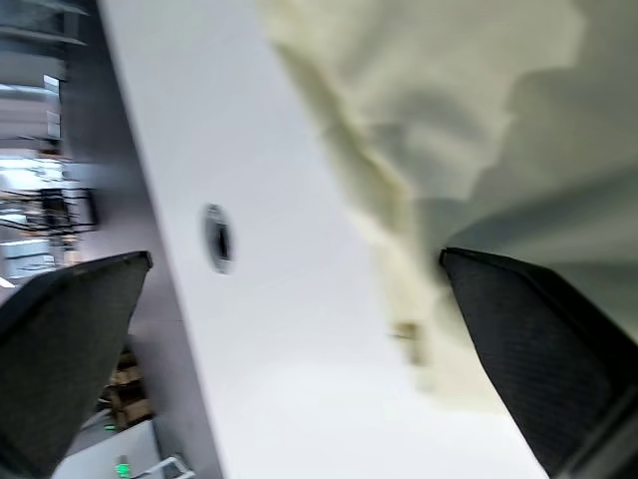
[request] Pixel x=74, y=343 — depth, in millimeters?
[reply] 65 mm
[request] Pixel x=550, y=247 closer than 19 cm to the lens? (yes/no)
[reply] yes
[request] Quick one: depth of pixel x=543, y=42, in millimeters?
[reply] 89 mm
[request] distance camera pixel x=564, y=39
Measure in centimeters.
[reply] 8.4 cm
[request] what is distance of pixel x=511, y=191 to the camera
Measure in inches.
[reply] 3.9 in
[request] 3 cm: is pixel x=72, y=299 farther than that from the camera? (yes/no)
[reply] yes
